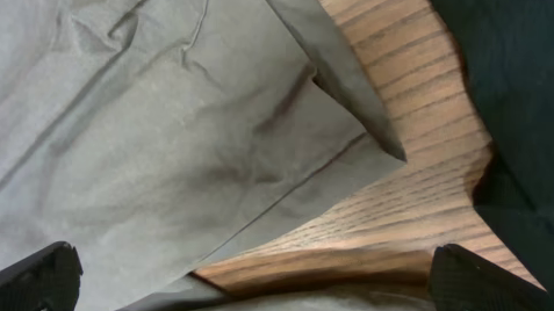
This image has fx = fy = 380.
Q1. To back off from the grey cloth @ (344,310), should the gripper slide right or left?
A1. left

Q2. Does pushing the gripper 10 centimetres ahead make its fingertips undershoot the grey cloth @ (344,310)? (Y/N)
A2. N

